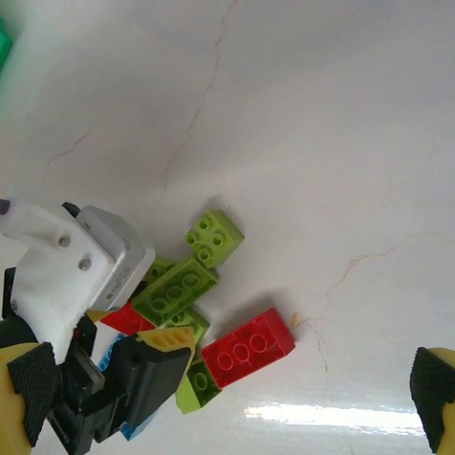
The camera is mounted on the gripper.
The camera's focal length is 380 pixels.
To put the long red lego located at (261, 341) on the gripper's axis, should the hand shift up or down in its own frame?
down
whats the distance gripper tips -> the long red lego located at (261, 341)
17.2 cm
